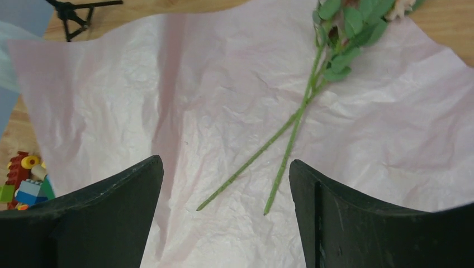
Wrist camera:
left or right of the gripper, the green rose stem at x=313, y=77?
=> right
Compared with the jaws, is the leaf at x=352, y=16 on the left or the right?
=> right
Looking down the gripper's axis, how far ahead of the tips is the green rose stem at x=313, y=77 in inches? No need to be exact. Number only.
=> 7
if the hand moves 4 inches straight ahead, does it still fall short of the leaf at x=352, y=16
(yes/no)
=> Yes
